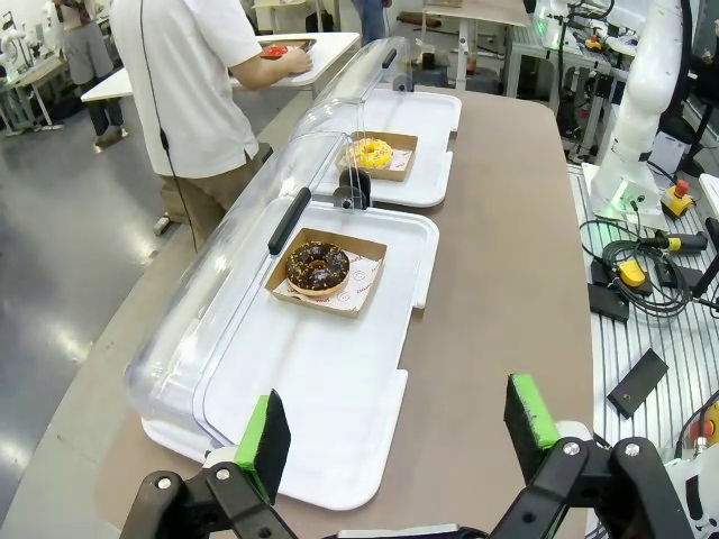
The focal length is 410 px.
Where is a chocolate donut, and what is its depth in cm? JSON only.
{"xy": [318, 266], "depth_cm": 57.8}
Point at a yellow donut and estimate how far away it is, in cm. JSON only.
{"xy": [371, 152], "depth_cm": 78.0}
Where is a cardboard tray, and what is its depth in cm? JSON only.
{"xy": [371, 249], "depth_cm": 61.0}
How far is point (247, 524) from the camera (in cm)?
7.5
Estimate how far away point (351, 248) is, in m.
0.619
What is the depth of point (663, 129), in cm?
177.5
